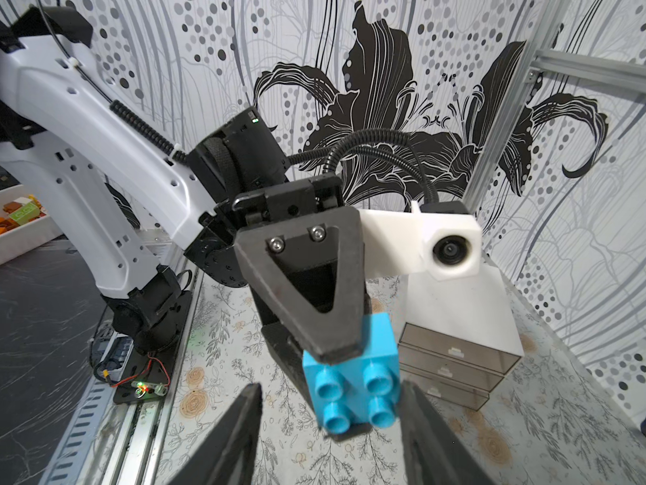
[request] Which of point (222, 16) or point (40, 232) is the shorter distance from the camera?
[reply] Point (222, 16).
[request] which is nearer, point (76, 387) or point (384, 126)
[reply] Point (76, 387).
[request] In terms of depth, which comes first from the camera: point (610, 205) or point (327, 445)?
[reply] Point (327, 445).
